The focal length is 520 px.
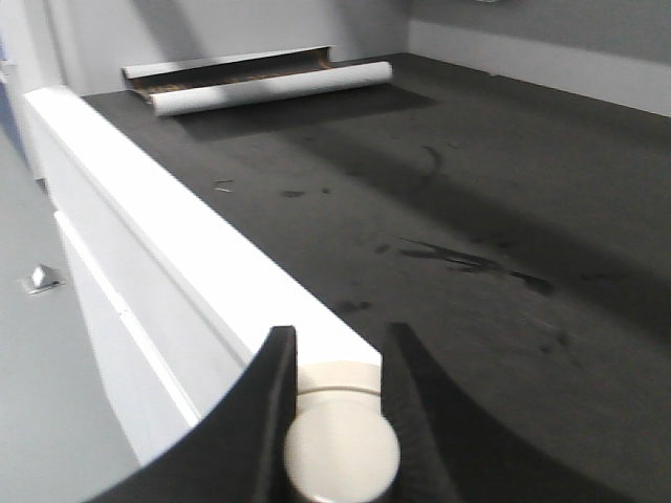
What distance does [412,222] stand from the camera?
506 mm

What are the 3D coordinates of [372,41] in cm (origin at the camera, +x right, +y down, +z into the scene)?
(8.4, -43.3, 116.9)

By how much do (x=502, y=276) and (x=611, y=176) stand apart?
28.7 centimetres

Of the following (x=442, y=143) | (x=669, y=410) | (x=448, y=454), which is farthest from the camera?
(x=442, y=143)

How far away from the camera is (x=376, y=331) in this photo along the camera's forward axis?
36.6 cm

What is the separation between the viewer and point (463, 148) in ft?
2.263

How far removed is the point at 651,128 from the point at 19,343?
1701 mm

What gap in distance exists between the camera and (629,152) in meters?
0.691

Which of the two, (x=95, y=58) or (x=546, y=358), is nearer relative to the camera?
(x=546, y=358)

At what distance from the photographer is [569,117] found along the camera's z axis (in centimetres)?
81.6

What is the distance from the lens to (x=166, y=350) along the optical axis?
1.818ft

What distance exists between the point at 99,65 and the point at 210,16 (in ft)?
0.692

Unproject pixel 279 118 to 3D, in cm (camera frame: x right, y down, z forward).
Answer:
(-8.3, -17.3, 77.7)

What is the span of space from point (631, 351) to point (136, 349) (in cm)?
57.8

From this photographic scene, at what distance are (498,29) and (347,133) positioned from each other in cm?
49.8

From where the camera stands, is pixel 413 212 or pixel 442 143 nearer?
pixel 413 212

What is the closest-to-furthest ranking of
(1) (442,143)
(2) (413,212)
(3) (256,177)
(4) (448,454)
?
(4) (448,454) < (2) (413,212) < (3) (256,177) < (1) (442,143)

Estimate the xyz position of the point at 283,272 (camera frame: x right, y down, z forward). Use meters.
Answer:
(-0.039, 0.030, 0.391)

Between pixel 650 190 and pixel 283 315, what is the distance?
468 mm

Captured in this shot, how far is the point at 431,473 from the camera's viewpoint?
0.072m

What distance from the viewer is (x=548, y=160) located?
65.8 centimetres

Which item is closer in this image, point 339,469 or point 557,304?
point 339,469

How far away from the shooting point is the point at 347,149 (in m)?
0.674
